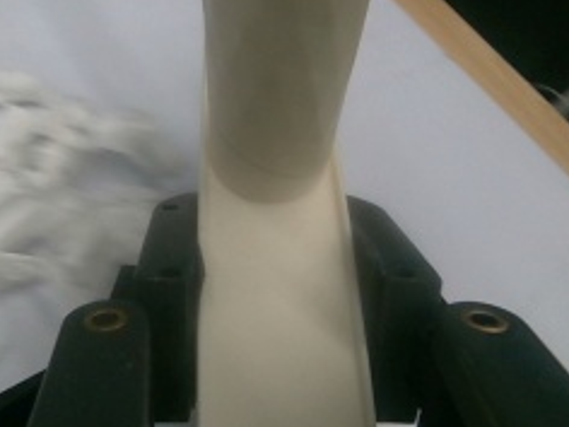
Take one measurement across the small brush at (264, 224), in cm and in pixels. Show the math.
Actual size ~ 2.7 cm
Endpoints: (198, 224), (348, 224)
Size in pixels = 348 - 198 = 150 px
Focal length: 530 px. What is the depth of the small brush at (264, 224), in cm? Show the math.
Distance from the camera = focal length * actual size / size in pixels = 530 * 2.7 / 150 = 9.5 cm
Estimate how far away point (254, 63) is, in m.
0.081
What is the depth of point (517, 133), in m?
0.288
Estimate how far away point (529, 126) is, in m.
0.329
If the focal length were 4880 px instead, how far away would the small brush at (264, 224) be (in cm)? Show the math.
Distance from the camera = focal length * actual size / size in pixels = 4880 * 2.7 / 150 = 87.8 cm
